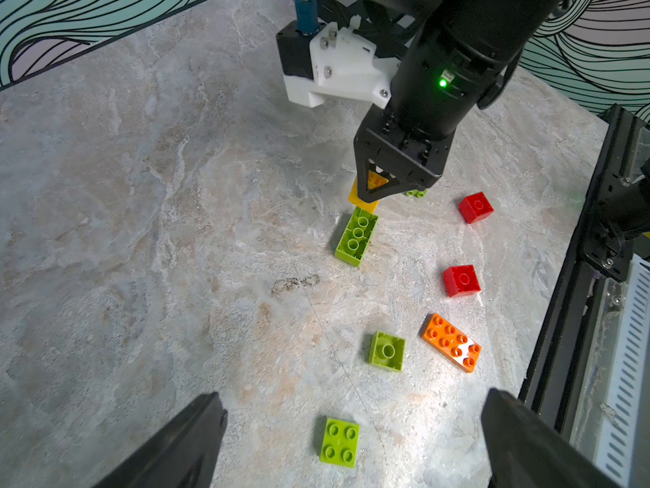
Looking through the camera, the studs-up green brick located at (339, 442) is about 25.7cm away.
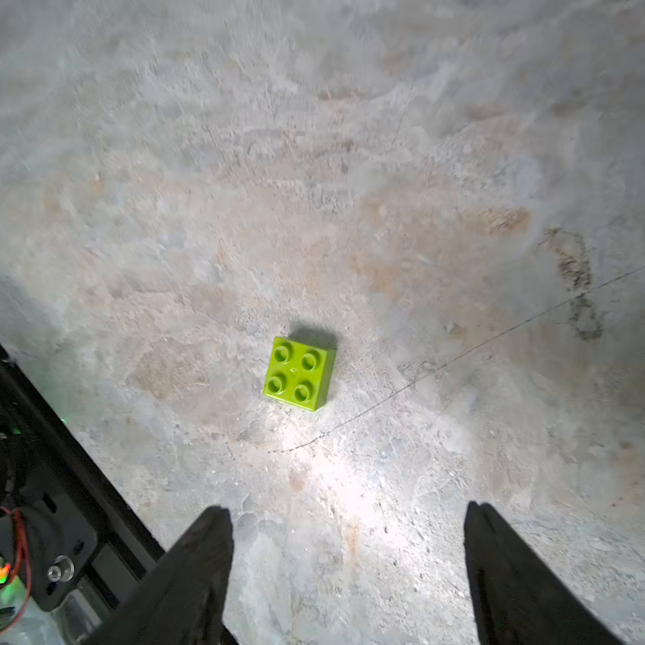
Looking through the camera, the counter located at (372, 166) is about 21.1cm away.
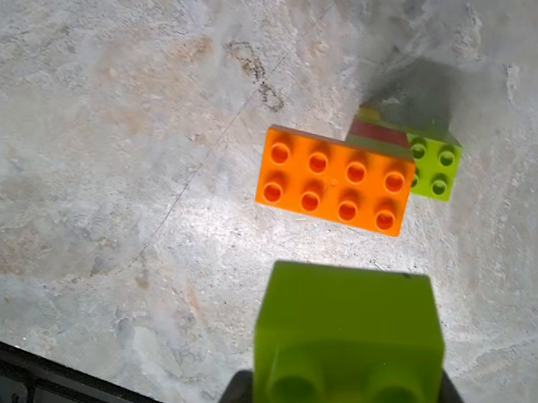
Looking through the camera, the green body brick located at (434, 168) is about 24.7cm away.
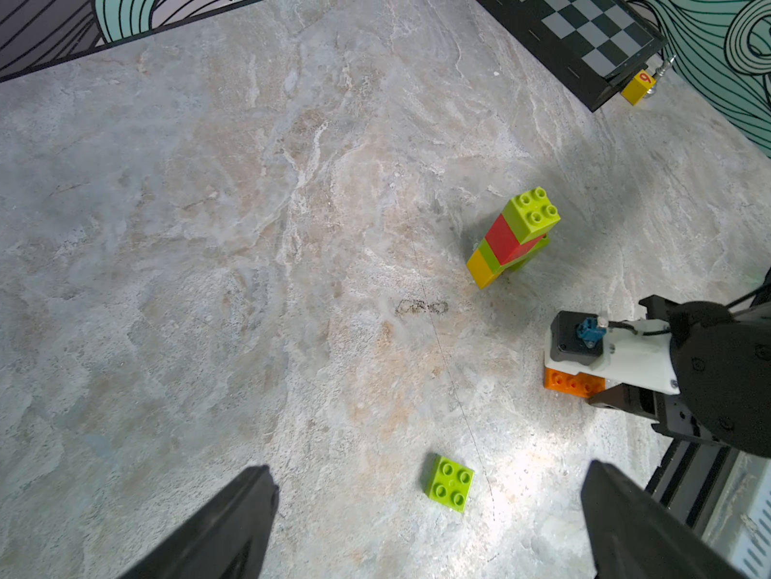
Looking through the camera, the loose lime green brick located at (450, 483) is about 28.0cm away.
